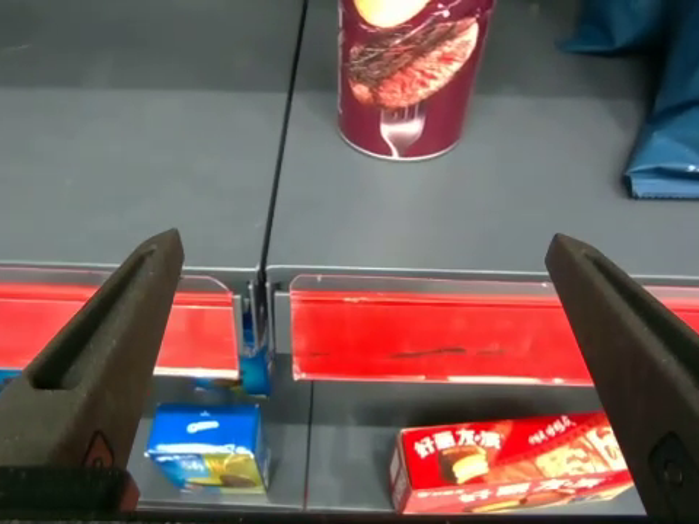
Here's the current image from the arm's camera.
Taking depth into account, point x=223, y=246 and the maroon can at x=402, y=73 are 11 cm apart.
Point x=223, y=246 sits 21 cm from the camera.
The maroon can at x=402, y=73 sits 22 cm from the camera.
Of point x=348, y=159 and point x=108, y=393, the one nearer the lens is point x=108, y=393.
The 3D distance between point x=112, y=223 and point x=361, y=438 comes to 45 cm.
Measured in 3D, the distance from point x=674, y=465 to point x=255, y=288 is 16 cm.
